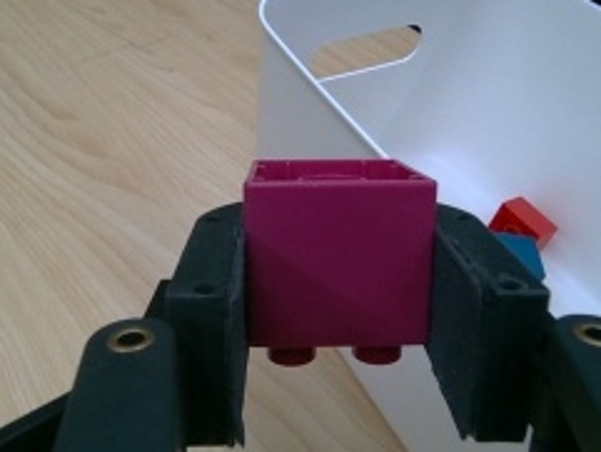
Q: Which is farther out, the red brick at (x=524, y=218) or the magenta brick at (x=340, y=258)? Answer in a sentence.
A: Of the red brick at (x=524, y=218) and the magenta brick at (x=340, y=258), the one sitting further away is the red brick.
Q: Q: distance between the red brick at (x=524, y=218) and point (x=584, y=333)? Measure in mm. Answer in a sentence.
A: The real-world distance between the red brick at (x=524, y=218) and point (x=584, y=333) is approximately 280 mm.
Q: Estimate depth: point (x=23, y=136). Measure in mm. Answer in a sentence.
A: Point (x=23, y=136) is at a depth of 380 mm.
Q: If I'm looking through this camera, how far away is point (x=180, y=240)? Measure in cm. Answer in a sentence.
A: From the lens, point (x=180, y=240) is about 33.6 cm away.
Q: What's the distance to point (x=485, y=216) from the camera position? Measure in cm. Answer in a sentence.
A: From the viewpoint of this photo, point (x=485, y=216) is 36.7 cm away.
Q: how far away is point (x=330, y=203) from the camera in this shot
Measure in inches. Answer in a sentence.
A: The depth of point (x=330, y=203) is 3.5 in.
